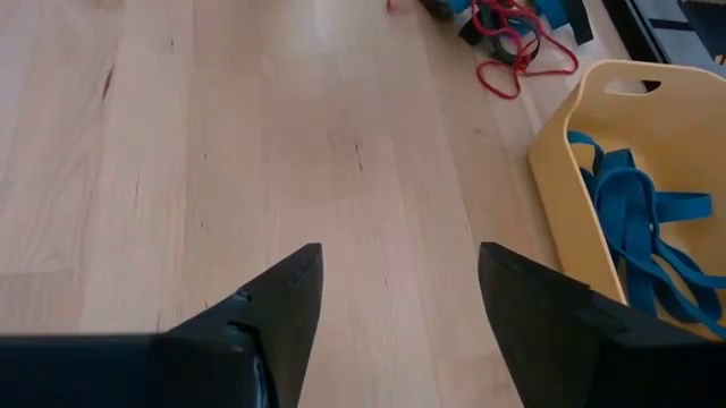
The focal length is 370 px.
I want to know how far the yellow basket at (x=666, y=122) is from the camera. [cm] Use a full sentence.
From where the picture was taken, the yellow basket at (x=666, y=122) is about 29.2 cm away.
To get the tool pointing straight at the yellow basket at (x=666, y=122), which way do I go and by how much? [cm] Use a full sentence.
Before approaching the yellow basket at (x=666, y=122), the arm must first move 23.3 cm right and 1.2 cm up.
